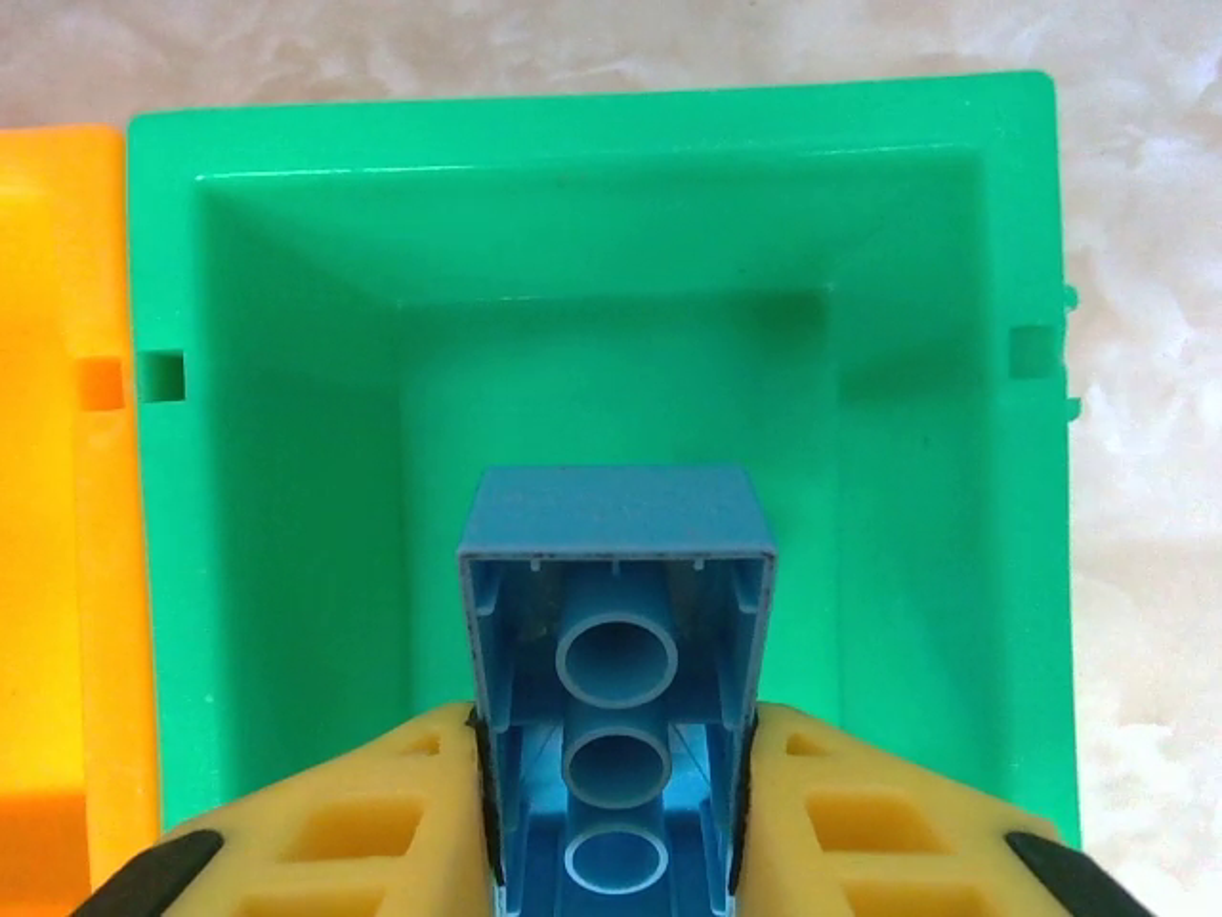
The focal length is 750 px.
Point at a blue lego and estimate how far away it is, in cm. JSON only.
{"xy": [617, 583], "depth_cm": 7.8}
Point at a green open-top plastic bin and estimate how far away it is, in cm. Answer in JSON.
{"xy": [799, 285], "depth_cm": 16.7}
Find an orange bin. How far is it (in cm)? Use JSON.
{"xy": [104, 740], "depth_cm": 10.2}
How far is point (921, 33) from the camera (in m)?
0.17
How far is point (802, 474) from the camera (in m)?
0.17
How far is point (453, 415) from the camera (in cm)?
17.4
